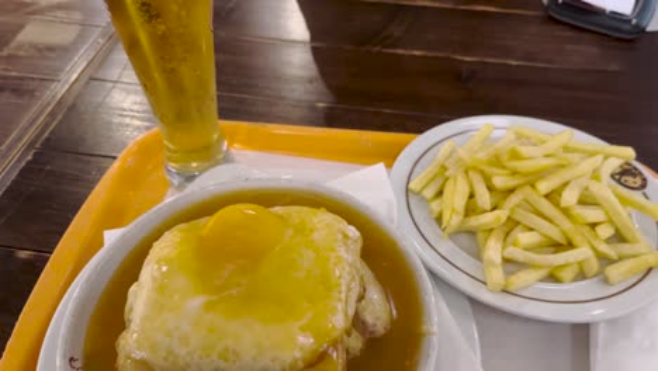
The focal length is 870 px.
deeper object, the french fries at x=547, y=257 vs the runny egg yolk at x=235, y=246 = The french fries.
